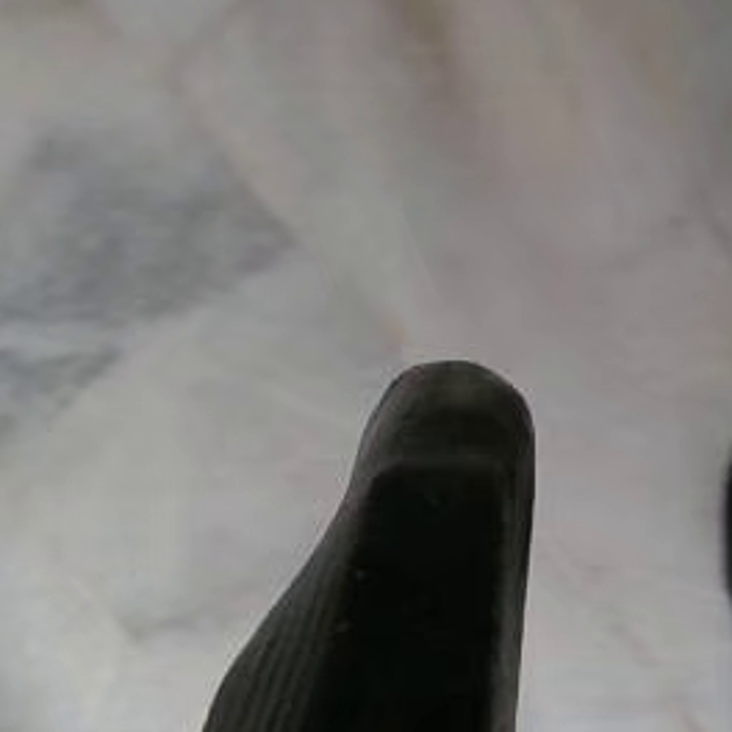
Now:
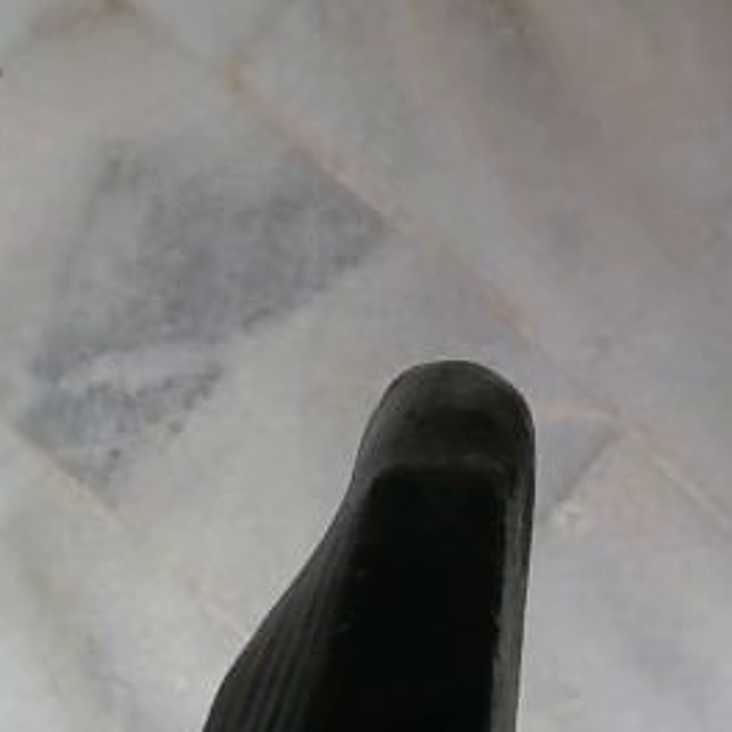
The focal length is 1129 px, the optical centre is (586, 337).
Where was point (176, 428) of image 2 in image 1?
[65, 402]
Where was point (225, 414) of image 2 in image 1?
[115, 396]
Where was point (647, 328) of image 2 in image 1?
[523, 371]
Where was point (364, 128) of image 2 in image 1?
[286, 144]
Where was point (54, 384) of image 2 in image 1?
out of view
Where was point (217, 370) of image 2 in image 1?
[113, 353]
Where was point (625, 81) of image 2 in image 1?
[535, 135]
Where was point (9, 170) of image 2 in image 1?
out of view
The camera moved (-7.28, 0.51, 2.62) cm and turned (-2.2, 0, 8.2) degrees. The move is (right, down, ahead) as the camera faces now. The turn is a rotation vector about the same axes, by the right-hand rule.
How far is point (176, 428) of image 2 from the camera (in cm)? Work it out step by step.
In image 1: (65, 402)
Lens distortion: small
Corrected for the turn = (65, 402) rotated by (2.2, 0, -8.2) degrees = (78, 432)
Shift in x = 78 - 176 = -98 px
Pixels from centre = 78 - 586 = -508 px
Depth = (focal length × move right - pixels from centre × move ahead) / shift = (1129 × (-7.28) - (-508) × 2.62) / (-98) = (-8219.12 - (-1330.96)) / (-98) = -6888.16 / (-98) = 70.3 cm
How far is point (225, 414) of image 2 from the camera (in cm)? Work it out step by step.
In image 1: (115, 396)
Lens distortion: small
Corrected for the turn = (115, 396) rotated by (2.2, 0, -8.2) degrees = (126, 419)
Shift in x = 126 - 225 = -99 px
Pixels from centre = 126 - 586 = -460 px
Depth = (focal length × move right - pixels from centre × move ahead) / shift = (1129 × (-7.28) - (-460) × 2.62) / (-99) = (-8219.12 - (-1205.2)) / (-99) = -7013.92 / (-99) = 70.8 cm
